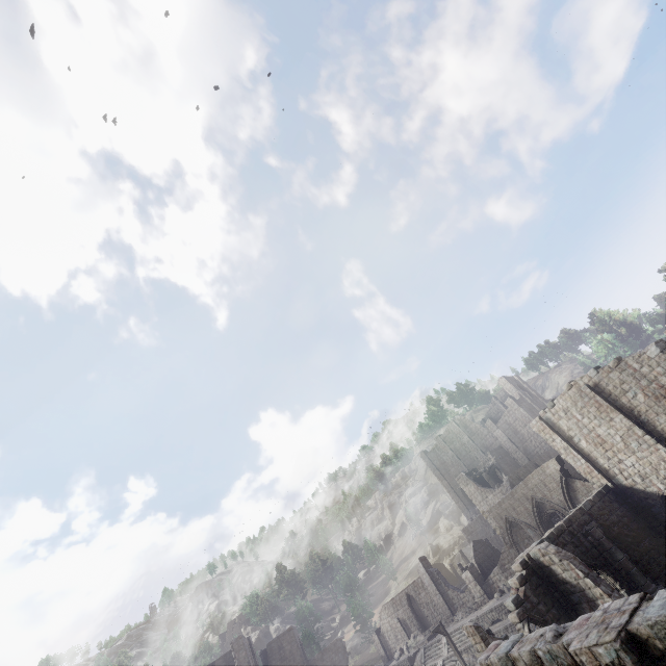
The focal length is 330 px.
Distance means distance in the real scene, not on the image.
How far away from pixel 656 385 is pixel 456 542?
69304 millimetres

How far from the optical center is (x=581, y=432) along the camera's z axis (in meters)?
25.1

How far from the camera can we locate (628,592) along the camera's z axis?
19125 millimetres

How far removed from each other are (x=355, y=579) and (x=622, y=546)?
2696 inches

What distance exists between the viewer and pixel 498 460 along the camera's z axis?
4516cm

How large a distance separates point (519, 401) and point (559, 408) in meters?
28.3

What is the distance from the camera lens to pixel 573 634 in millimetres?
6711

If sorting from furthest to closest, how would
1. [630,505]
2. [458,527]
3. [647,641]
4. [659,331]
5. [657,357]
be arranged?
[458,527]
[659,331]
[630,505]
[657,357]
[647,641]

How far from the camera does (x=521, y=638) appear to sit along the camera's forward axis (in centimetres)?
862

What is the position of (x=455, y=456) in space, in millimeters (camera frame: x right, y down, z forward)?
(21021, 21200, 57250)

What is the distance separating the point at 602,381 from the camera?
23.1 m

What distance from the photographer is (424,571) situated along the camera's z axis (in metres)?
38.8

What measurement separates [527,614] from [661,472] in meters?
12.9

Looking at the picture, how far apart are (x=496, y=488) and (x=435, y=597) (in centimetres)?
1469

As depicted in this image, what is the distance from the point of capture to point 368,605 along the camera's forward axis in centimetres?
7100

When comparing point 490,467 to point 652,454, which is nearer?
point 652,454

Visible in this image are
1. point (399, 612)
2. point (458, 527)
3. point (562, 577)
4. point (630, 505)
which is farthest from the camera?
point (458, 527)

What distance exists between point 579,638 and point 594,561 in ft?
63.6

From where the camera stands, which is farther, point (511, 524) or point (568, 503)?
point (511, 524)

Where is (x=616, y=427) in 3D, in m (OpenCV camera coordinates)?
(19.27, 6.40, 22.62)

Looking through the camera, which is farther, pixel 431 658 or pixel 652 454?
pixel 431 658

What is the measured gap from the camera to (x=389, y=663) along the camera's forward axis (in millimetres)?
41000

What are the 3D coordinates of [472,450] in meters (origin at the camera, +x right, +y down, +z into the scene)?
(23.08, 19.30, 54.91)
